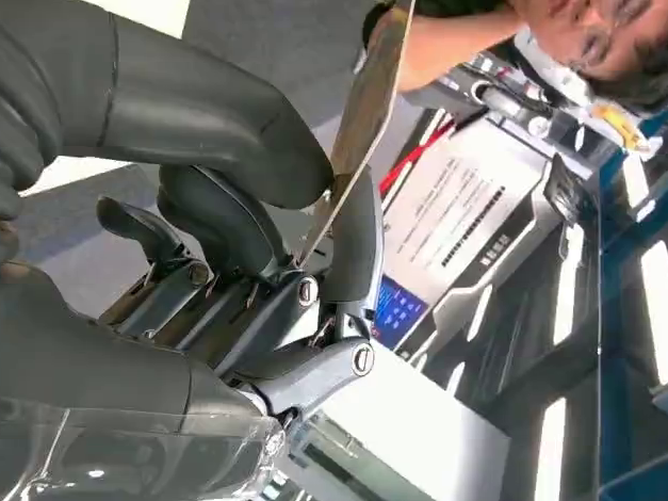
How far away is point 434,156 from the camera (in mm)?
6356

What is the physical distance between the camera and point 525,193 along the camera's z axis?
596.7cm

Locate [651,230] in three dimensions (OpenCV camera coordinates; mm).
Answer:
(2461, -153, 3546)

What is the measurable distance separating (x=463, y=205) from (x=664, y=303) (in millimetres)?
3788

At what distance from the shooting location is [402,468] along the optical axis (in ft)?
9.99

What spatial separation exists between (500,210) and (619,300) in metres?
3.08

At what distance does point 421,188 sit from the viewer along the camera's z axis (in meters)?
6.58

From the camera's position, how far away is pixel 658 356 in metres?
2.43

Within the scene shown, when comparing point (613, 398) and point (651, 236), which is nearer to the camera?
point (613, 398)

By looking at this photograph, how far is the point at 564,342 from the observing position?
11.729 ft

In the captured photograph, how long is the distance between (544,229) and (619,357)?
10.719 feet

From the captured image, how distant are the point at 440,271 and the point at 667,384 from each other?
4.63 metres

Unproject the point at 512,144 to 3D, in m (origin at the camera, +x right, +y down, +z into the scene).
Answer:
(2.282, -1.353, 5.872)

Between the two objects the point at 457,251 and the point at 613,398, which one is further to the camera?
the point at 457,251

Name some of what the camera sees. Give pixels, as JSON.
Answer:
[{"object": "card", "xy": [368, 101]}]

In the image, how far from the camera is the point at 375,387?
3.38 meters

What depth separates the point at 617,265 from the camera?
349.2cm
